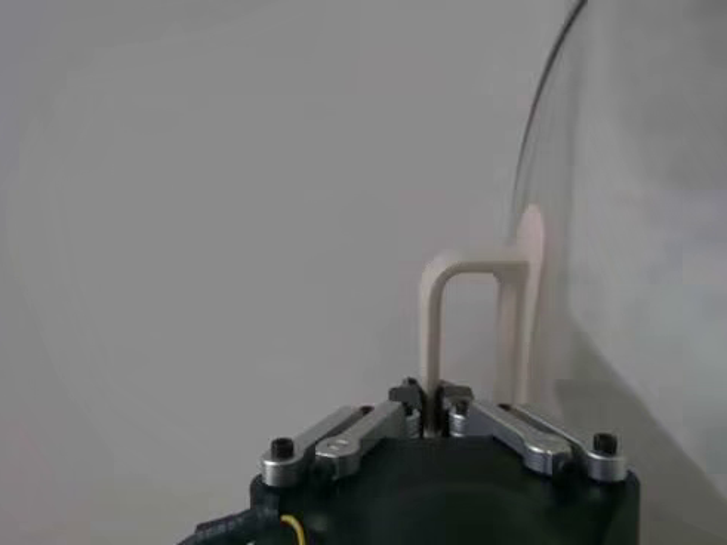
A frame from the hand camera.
(1) ok so the spot at pixel x=6, y=442 and the spot at pixel x=228, y=178, which one is further away from the camera in this shot
Solution: the spot at pixel x=6, y=442
(2) Is the spot at pixel x=714, y=45 in excess of 60 cm from the lens? (Y/N)
Solution: N
(3) The spot at pixel x=341, y=319 is how far from the camera? (in centimetres)
Solution: 57.1 cm
